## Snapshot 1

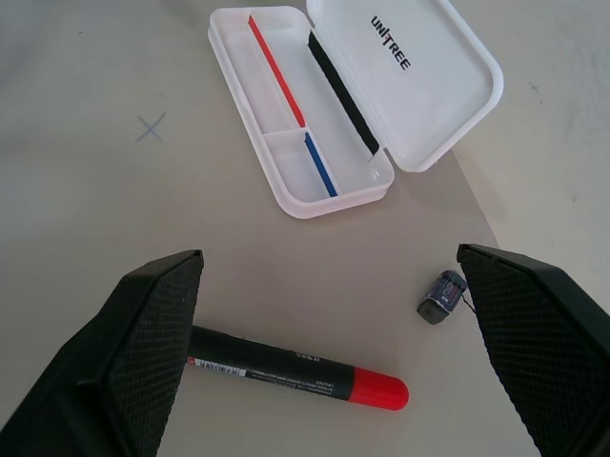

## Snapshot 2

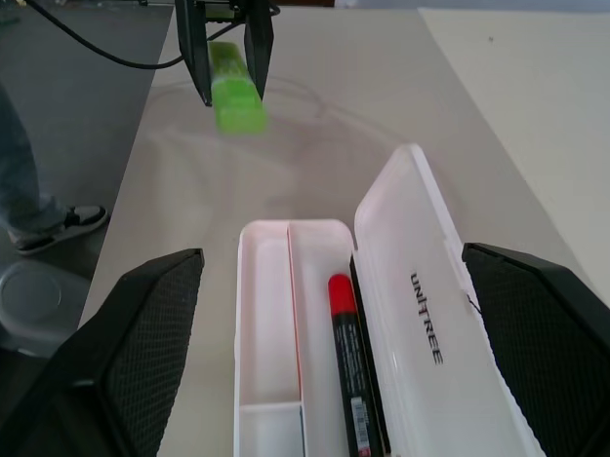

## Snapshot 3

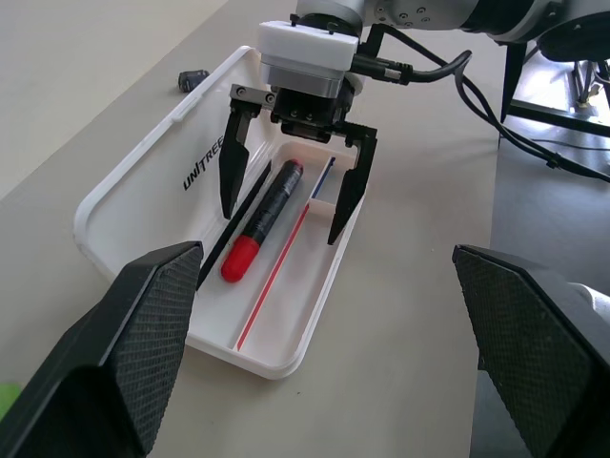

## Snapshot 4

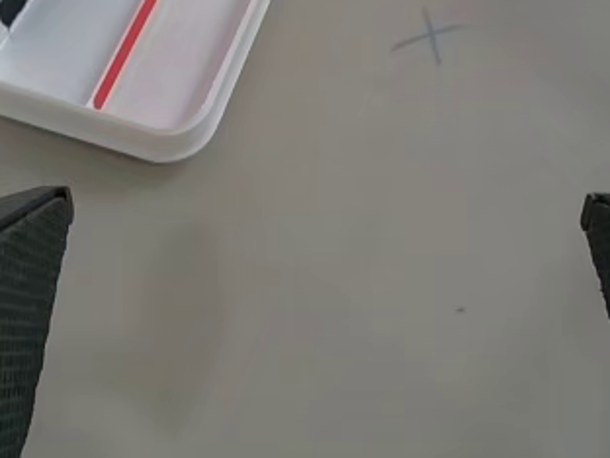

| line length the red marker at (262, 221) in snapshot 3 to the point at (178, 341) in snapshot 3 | 8.1 in |
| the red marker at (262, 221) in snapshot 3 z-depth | 11.2 in |
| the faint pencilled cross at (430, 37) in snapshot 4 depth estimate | 10.3 in |
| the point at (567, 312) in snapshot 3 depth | 2.5 in |
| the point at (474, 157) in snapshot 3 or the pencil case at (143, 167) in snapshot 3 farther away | the point at (474, 157) in snapshot 3 |
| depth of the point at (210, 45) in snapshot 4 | 10.0 in |
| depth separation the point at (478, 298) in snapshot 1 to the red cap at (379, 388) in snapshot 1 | 3.9 in |
